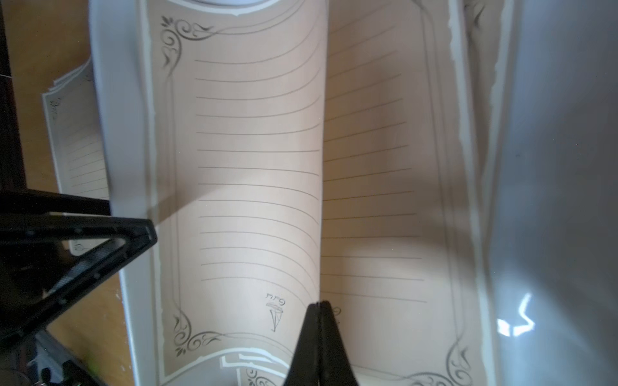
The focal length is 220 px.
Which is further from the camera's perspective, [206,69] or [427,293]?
[206,69]

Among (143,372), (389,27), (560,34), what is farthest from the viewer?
(143,372)

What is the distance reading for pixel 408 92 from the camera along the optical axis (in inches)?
4.44

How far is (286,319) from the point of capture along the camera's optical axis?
0.524 ft

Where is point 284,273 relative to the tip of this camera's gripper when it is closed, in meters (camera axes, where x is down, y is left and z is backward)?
(0.005, 0.021, -0.061)

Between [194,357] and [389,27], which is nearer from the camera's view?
[389,27]

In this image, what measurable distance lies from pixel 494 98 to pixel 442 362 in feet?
0.420

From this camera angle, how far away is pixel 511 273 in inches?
3.90

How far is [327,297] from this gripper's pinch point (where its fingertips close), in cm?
5.6

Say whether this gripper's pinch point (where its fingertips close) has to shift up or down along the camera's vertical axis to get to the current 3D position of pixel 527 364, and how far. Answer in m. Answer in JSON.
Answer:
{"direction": "down", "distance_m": 0.023}

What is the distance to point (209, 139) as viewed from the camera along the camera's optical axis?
15.1 centimetres

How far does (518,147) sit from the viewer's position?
0.093 metres

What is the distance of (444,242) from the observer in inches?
4.43

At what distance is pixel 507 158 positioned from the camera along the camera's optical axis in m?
0.095

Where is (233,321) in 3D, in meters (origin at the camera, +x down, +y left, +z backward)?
(0.093, 0.061, -0.166)

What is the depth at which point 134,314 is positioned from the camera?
0.460 feet

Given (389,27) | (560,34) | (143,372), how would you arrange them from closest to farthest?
(560,34) → (389,27) → (143,372)

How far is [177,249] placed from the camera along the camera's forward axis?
15.4 centimetres

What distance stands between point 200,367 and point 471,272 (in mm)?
195

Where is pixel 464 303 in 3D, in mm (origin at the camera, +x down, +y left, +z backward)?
(54, -78, -111)

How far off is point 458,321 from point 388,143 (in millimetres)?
95

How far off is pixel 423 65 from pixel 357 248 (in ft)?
0.327

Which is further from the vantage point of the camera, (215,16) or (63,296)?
(215,16)

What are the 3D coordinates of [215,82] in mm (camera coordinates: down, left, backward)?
(-69, 67, -148)

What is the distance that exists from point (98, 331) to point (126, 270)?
36.7cm

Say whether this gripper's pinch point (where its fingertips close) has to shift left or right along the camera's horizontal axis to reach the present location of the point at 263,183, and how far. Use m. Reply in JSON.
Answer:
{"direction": "left", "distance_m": 0.035}

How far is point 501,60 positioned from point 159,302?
0.760 feet
